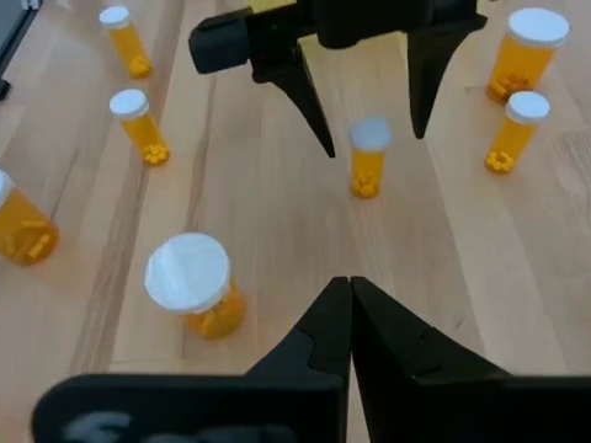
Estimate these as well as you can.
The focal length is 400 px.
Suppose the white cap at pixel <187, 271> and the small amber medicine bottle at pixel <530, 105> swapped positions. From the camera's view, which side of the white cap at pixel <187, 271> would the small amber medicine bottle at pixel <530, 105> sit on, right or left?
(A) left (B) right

(A)

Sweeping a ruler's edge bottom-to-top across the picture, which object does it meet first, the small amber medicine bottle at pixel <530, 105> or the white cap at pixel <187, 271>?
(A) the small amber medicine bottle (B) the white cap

(B)

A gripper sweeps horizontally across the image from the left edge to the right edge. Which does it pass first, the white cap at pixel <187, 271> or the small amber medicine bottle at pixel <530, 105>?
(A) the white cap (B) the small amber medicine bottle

(A)

